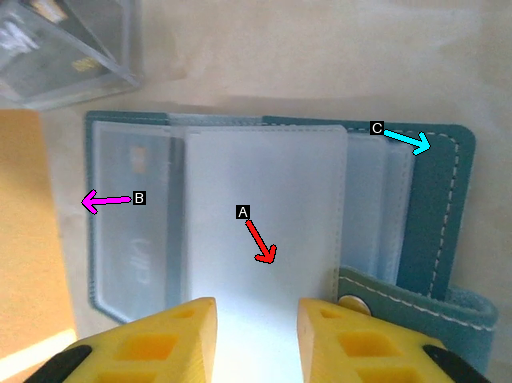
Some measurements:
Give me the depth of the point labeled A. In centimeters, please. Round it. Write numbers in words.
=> Ten centimetres.
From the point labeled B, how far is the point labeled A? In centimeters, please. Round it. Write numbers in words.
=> Thirteen centimetres.
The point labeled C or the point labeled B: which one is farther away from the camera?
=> The point labeled B.
